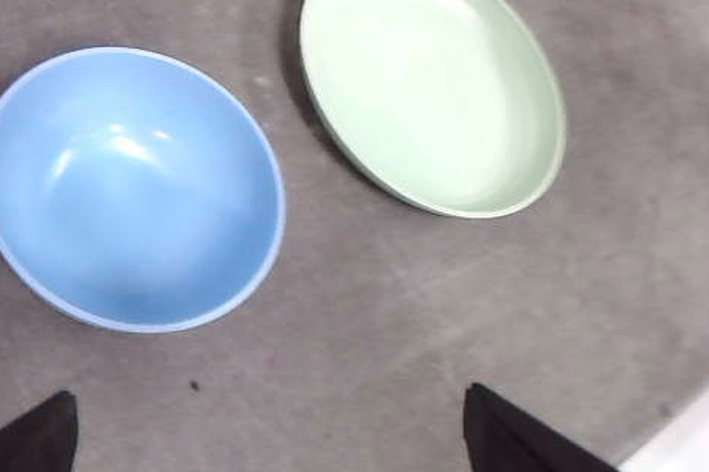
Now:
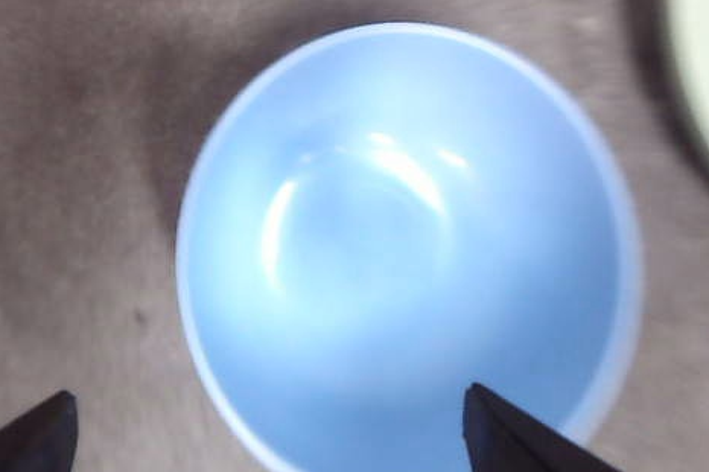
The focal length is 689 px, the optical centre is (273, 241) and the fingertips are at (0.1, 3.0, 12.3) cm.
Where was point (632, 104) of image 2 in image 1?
[297, 127]
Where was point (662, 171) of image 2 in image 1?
[324, 167]
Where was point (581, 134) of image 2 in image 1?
[242, 114]
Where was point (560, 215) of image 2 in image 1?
[241, 170]
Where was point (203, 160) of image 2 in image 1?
out of view
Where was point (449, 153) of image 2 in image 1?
[166, 138]
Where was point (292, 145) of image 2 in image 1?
[55, 133]
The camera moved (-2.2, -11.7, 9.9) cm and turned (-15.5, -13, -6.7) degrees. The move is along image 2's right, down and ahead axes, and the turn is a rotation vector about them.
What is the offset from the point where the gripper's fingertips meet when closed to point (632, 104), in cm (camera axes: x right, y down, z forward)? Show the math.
Same point in image 1: (297, 127)
Lens distortion: small
Without the rotation = (297, 127) rotated by (15.5, 13, 6.7) degrees = (495, -74)
Shift in y = -74 − 104 = -178 px
Pixels from centre = -74 − 241 = -315 px
Depth = (focal length × move down − pixels from centre × move ahead) / shift = (689 × (-11.7) − (-315) × 9.9) / (-178) = (-8061.3 − (-3118.5)) / (-178) = -4942.8 / (-178) = 27.8 cm
Right of the camera = (x − centre x) × depth / focal length = (632 − 273) × 27.8 / 689 = 14.5 cm
Down from the camera = (y − centre y) × depth / focal length = (104 − 241) × 27.8 / 689 = -5.5 cm
Offset = (right, down, depth) − fingertips = (14.5, -5.5, 27.8) − (0.1, 3.0, 12.3) = (14.4, -8.5, 15.5) cm
Is that point where the fingertips would close? no
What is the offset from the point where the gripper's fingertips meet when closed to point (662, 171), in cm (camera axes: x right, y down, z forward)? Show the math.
Same point in image 1: (324, 167)
Lens distortion: small
Without the rotation = (324, 167) rotated by (15.5, 13, 6.7) degrees = (518, -24)
Shift in y = -24 − 171 = -195 px
Pixels from centre = -24 − 241 = -265 px
Depth = (focal length × move down − pixels from centre × move ahead) / shift = (689 × (-11.7) − (-265) × 9.9) / (-195) = (-8061.3 − (-2623.5)) / (-195) = -5437.8 / (-195) = 27.9 cm
Right of the camera ≈ 15.6 cm
Down from the camera ≈ -2.8 cm
Offset = (right, down, depth) − fingertips = (15.6, -2.8, 27.9) − (0.1, 3.0, 12.3) = (15.5, -5.8, 15.6) cm
Is that point where the fingertips would close? no
